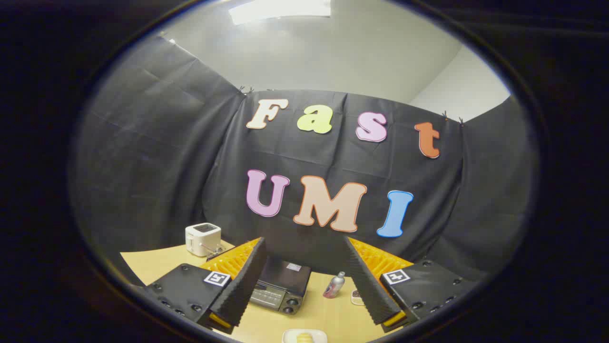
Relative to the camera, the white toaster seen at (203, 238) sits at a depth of 62.7 cm.
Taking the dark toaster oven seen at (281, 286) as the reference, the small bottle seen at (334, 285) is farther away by 11.9 cm.
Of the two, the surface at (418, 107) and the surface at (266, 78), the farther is the surface at (266, 78).
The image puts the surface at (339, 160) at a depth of 84.1 cm.
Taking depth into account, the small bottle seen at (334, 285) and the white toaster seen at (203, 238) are 69.9 cm apart.
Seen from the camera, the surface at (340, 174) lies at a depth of 82.7 cm.
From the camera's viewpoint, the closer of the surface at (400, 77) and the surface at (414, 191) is the surface at (414, 191).
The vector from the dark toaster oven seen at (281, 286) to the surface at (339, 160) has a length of 73.5 cm.
